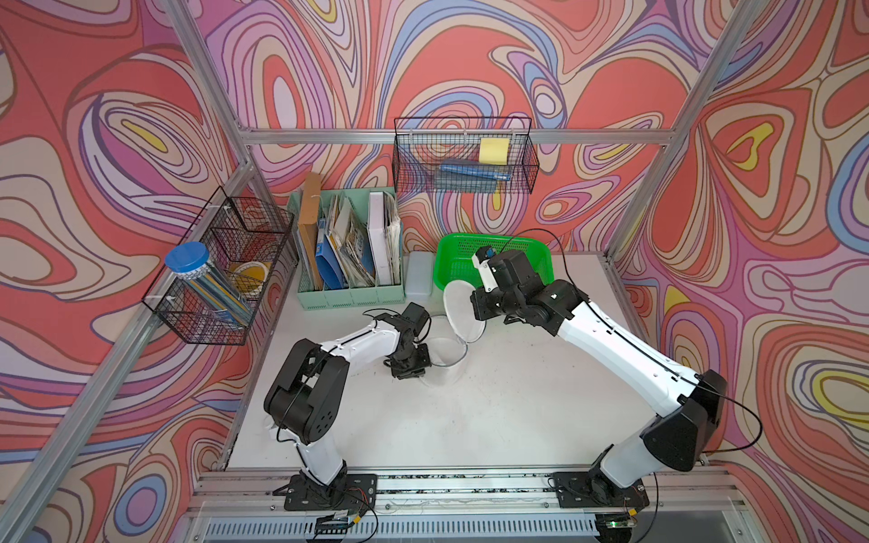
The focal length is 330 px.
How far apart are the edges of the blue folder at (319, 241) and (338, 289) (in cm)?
16.0
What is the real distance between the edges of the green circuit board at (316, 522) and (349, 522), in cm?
7.9
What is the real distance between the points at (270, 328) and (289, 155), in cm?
54.3
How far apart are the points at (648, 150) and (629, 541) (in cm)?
98.8
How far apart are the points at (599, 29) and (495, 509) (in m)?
1.105
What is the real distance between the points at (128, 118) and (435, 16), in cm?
64.5
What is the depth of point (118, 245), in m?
0.566
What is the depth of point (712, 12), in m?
0.724
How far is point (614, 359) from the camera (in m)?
0.476
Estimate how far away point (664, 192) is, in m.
0.986
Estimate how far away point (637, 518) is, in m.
0.712
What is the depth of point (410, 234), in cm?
119.6
